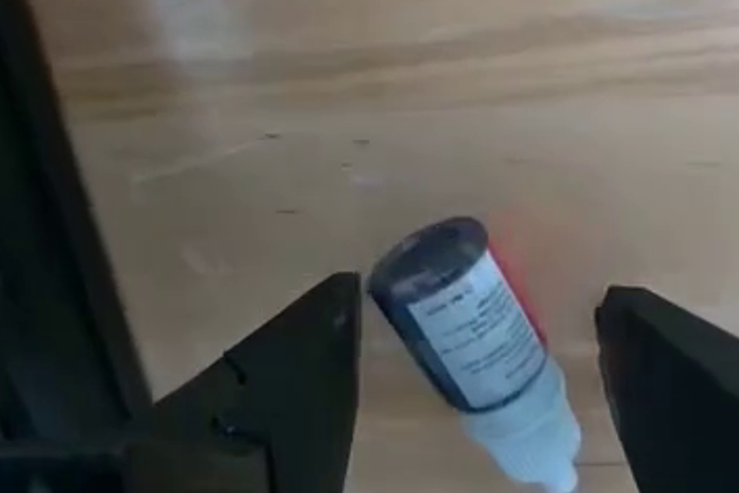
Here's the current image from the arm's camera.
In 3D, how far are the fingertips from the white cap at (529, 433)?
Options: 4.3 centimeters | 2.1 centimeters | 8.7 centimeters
2.1 centimeters

